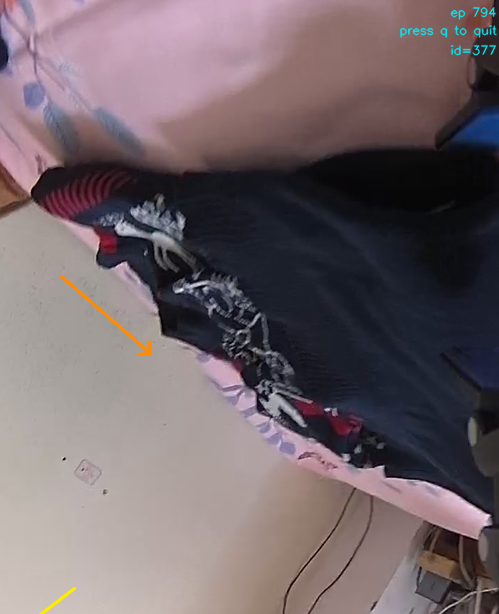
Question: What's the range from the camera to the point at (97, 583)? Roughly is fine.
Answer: ~59 cm.

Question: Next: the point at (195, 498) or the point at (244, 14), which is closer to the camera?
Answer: The point at (244, 14).

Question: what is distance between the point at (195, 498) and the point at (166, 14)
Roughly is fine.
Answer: ~61 cm.

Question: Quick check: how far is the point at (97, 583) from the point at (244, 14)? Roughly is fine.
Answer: ~66 cm.

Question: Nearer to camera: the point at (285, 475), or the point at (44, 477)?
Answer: The point at (44, 477).

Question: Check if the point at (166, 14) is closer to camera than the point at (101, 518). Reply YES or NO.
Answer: YES.

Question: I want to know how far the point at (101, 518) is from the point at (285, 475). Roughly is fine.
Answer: ~29 cm.

